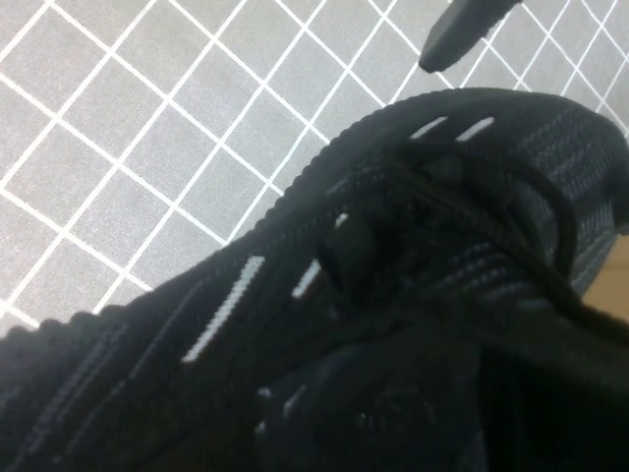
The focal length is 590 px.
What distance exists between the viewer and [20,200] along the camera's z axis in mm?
312

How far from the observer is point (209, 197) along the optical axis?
1.169 ft

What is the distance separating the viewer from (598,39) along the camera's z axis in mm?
486

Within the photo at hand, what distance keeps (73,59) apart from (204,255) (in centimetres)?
12.9

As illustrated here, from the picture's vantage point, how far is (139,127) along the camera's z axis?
0.34 m

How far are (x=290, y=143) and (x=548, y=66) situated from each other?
0.746 ft

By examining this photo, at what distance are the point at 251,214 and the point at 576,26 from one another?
314 millimetres

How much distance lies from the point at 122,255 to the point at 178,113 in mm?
89

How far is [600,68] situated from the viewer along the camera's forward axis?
0.49 meters

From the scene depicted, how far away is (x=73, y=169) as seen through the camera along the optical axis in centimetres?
32.3

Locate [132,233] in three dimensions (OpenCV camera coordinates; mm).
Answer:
(-99, -5, 337)

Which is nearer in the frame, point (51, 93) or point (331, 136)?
point (51, 93)

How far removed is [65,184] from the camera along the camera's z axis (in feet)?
1.05

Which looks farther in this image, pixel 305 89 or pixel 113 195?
pixel 305 89

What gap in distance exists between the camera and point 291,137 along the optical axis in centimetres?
37.9

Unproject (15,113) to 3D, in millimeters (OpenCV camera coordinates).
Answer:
(-151, -67, 310)

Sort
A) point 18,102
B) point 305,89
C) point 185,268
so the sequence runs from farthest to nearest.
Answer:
point 305,89
point 185,268
point 18,102

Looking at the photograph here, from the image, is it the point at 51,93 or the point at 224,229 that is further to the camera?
the point at 224,229

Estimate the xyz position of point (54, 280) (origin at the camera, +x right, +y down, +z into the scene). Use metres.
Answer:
(-0.135, 0.020, 0.320)

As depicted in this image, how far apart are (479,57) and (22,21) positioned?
0.30 meters

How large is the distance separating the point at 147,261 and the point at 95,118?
84 mm

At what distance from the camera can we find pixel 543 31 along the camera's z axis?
1.511 ft

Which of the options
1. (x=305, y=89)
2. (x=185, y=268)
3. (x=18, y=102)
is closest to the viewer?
(x=18, y=102)
